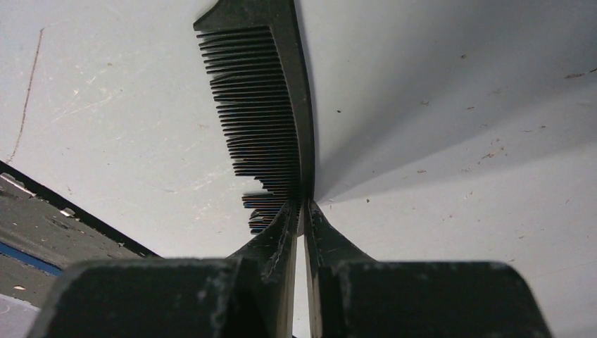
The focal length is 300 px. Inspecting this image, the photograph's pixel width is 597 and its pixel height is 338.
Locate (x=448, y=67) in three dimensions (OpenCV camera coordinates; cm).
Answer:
(5.1, -3.6, 10.5)

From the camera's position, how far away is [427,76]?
0.107 metres

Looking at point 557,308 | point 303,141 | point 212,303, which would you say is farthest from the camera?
point 557,308

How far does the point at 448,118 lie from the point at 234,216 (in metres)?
0.111

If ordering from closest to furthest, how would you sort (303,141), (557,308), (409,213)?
(303,141), (409,213), (557,308)

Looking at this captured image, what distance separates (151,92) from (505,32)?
12.4 centimetres

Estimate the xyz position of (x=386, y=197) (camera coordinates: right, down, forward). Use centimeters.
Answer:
(4.3, 1.3, 15.0)

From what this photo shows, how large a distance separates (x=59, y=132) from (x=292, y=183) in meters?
0.100

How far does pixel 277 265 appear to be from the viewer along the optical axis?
7.0cm

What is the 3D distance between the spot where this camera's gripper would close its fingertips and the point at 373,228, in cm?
4.7

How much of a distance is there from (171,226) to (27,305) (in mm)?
159

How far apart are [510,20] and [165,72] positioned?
0.115 meters

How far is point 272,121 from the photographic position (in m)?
0.119

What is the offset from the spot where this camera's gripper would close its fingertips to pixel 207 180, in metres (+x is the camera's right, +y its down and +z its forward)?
(-0.044, -0.012, -0.007)

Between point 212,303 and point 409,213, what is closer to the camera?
point 212,303

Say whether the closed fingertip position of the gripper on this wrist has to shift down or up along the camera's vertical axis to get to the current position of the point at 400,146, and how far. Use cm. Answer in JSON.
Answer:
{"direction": "up", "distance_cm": 2.7}

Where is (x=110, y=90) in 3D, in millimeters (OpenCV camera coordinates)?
(-71, -30, 111)

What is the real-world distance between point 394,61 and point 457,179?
0.229 ft

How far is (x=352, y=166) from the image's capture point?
136 millimetres

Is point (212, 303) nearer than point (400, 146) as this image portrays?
Yes

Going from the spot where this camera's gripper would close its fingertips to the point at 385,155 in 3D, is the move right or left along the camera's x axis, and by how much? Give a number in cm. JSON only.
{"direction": "right", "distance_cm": 3.7}

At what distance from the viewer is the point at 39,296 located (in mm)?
211

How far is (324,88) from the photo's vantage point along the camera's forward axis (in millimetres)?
111

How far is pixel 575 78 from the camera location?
10.7cm

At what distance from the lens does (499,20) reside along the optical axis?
3.72 inches

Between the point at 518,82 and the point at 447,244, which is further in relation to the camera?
the point at 447,244

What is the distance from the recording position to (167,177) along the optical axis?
0.141 meters
